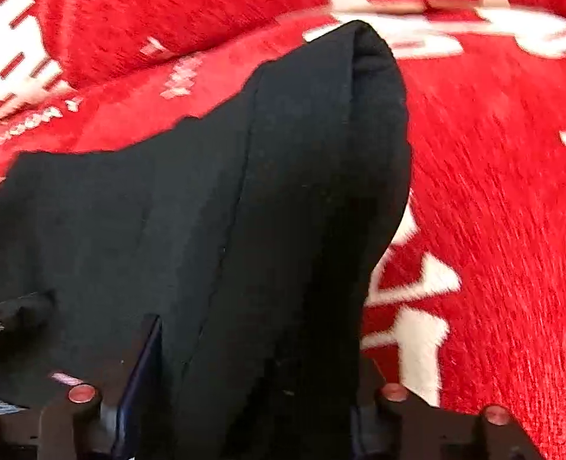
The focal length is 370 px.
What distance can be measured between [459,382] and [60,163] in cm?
27.7

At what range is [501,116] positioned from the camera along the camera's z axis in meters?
0.24

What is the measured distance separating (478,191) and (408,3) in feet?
0.98

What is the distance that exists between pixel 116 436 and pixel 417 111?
0.28 m

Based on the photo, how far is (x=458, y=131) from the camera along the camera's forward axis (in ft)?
0.79

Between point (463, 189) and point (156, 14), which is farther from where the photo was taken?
point (156, 14)

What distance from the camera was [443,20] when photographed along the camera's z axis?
36.2 cm

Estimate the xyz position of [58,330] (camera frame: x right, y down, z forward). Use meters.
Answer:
(-0.121, 0.056, 0.168)

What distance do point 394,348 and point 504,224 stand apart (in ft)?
0.33

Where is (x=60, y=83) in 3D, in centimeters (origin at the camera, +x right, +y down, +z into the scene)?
(-36.1, -24.7, 49.0)

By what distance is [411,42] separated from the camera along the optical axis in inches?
13.25

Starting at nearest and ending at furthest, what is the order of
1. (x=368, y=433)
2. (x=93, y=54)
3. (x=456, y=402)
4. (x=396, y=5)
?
(x=368, y=433), (x=456, y=402), (x=396, y=5), (x=93, y=54)

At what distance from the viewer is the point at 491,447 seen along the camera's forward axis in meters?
0.06

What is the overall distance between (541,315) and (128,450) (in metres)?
0.20

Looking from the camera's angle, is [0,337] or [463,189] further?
[463,189]

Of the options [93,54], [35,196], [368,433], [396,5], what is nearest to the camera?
[368,433]

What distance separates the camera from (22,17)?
393mm

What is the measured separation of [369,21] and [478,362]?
1.240ft

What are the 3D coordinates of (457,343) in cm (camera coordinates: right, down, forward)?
(9.0, 5.7, 16.5)

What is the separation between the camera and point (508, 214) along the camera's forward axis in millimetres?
192

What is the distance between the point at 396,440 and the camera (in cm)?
6.8

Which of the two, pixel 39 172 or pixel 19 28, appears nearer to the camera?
pixel 39 172

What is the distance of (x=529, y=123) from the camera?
229mm
